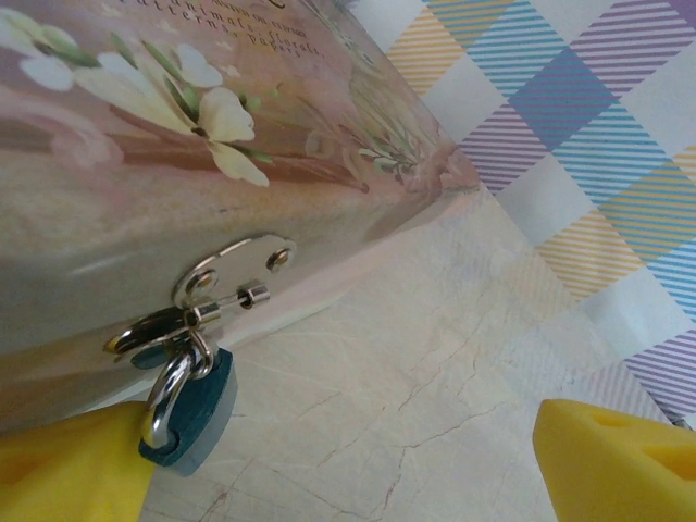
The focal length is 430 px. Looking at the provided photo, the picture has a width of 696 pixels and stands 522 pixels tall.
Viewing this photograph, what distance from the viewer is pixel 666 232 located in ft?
1.602

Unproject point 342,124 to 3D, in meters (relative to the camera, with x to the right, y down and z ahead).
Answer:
(0.000, -0.033, 0.101)

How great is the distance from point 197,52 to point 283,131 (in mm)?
21

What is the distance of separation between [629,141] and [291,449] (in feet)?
1.761

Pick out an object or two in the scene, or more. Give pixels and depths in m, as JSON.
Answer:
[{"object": "teal metal padlock", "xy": [194, 418], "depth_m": 0.080}, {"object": "pink picture box", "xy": [143, 152], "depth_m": 0.055}, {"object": "silver latch", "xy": [234, 264], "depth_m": 0.068}]

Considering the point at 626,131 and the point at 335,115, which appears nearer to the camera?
the point at 335,115

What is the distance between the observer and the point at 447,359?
235 mm

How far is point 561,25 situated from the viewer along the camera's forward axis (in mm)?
507

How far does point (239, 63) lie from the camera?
0.280 ft

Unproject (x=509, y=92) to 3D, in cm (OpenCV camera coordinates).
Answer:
(21.8, -22.0, 55.0)

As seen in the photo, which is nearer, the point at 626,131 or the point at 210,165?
the point at 210,165

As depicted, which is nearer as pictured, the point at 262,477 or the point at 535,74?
the point at 262,477

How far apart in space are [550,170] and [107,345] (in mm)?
577

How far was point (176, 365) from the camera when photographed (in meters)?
0.075

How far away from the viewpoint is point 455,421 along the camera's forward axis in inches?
8.16

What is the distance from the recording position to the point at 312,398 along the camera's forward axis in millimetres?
158

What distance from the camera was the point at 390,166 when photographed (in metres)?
0.105

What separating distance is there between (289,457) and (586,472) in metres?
0.091
